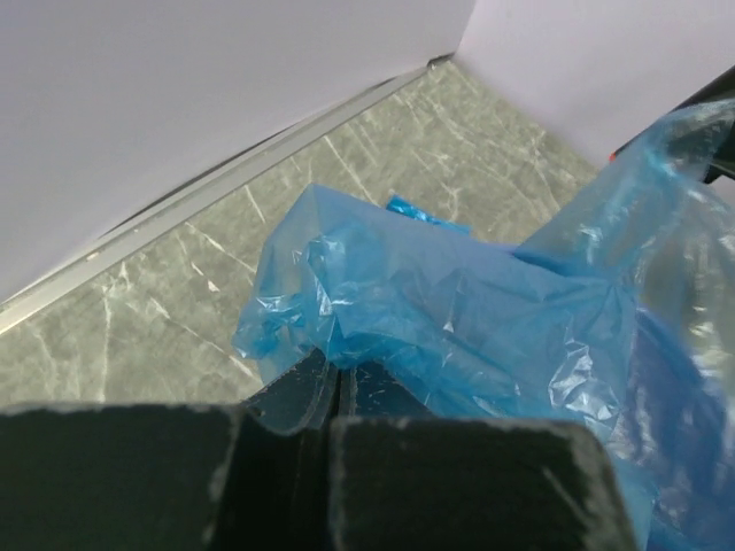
farther of the surface at (360,33) and the surface at (129,178) = the surface at (360,33)
closer to camera (the surface at (69,266) vs the surface at (418,212)) = the surface at (69,266)
the surface at (608,241) z distance from camera = 23.1 cm
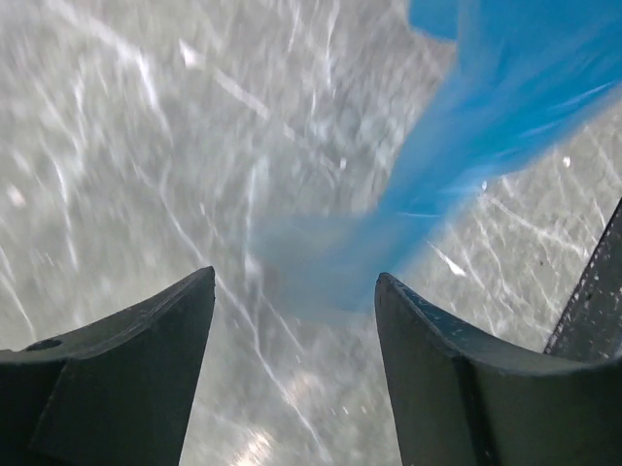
closer to camera (the surface at (316,339) vs the surface at (55,440)) = the surface at (55,440)
the surface at (417,276) z distance from camera = 33.7 cm
